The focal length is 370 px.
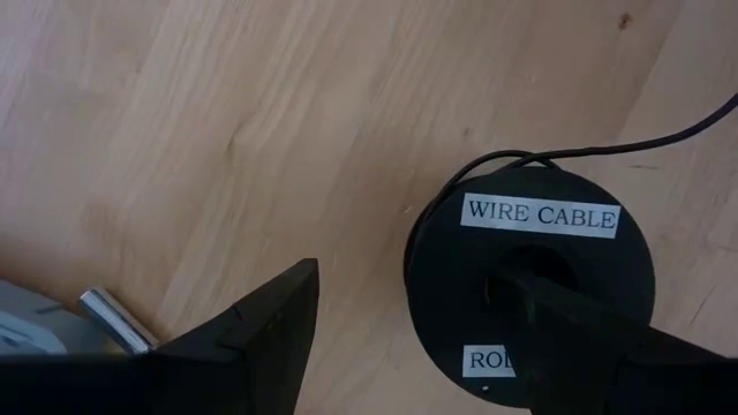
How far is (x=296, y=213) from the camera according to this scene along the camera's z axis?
140 millimetres

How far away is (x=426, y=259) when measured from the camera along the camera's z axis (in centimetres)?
10.4

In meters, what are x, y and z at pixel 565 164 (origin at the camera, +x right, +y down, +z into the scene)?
(0.070, -0.017, 0.134)

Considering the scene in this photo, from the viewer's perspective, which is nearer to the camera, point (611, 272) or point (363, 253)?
point (611, 272)

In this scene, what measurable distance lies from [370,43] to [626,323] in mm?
117

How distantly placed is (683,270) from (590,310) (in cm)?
9.2

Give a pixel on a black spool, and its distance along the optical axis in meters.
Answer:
(531,247), 0.102 meters

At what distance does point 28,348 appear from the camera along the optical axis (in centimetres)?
12.1

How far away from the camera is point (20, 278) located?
0.146 m

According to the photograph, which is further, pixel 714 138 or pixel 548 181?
pixel 714 138

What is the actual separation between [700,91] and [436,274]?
0.119 m

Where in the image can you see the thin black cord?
(650, 144)

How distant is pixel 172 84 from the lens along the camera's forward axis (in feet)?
0.463

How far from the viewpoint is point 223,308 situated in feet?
0.468

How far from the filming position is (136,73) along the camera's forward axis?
14.2cm

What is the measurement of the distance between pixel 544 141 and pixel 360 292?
0.286ft

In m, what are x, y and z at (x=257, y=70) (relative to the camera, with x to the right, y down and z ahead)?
(-0.043, -0.052, 0.139)

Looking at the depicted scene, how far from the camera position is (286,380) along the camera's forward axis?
0.078 m
